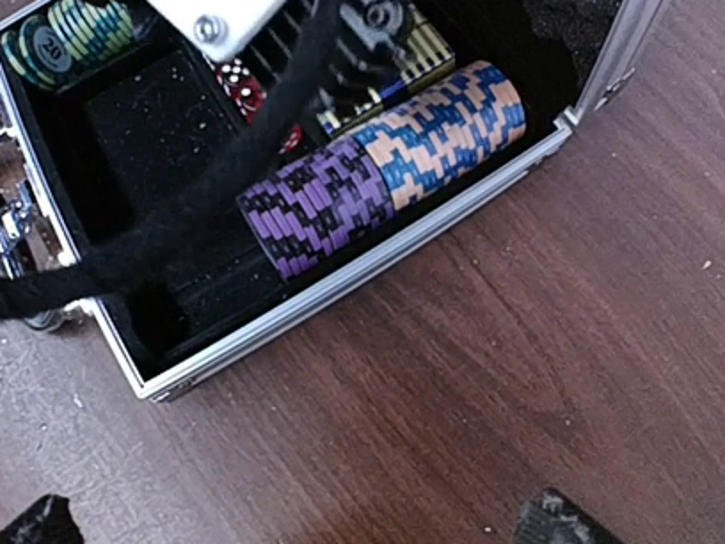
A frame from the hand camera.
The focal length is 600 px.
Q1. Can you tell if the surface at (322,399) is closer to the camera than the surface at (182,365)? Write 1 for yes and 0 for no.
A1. 0

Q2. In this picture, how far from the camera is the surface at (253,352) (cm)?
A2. 24.5

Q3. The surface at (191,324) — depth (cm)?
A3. 23.8

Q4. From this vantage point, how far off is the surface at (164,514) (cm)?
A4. 22.5

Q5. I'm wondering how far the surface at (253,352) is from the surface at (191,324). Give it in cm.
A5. 2.8

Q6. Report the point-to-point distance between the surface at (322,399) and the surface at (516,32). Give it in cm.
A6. 17.5

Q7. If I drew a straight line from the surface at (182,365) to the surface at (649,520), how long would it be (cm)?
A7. 20.8

